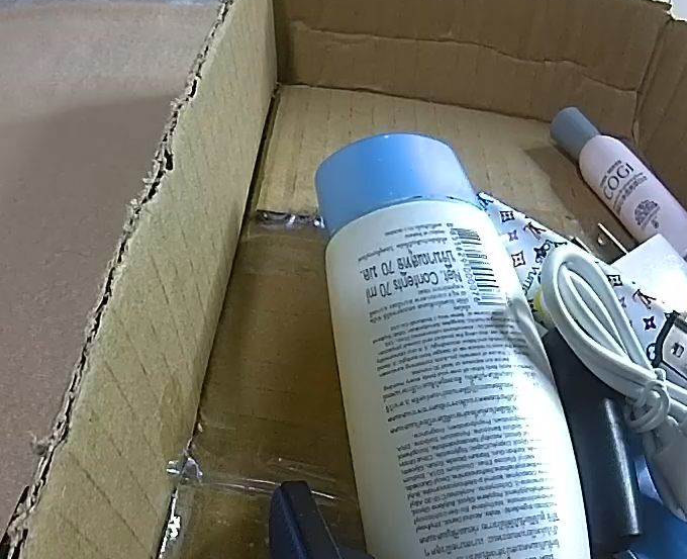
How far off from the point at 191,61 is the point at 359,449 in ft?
0.641

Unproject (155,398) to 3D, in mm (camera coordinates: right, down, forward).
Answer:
(-34, 22, 108)

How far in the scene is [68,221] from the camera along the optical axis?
183 millimetres

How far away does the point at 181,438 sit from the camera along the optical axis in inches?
4.98

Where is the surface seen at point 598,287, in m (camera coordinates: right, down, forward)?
(0.057, 0.001, 0.131)

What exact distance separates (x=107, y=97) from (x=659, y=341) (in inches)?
8.33

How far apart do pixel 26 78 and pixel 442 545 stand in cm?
24.7

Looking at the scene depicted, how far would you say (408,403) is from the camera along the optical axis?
119mm

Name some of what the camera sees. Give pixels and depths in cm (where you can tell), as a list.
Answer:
- white bottle (452, 376): 12.1 cm
- coiled white cable (643, 367)
- small pink bottle (632, 189): 18.8 cm

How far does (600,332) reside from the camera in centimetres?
12.6

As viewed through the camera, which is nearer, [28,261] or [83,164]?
[28,261]

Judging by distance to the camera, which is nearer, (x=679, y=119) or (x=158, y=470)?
(x=158, y=470)

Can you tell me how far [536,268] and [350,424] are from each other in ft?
0.214

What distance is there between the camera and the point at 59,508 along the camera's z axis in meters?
0.070

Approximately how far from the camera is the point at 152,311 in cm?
10.4

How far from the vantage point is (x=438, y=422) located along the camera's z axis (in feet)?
0.380

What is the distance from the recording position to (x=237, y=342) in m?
0.156

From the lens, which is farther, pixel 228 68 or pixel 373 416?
pixel 228 68
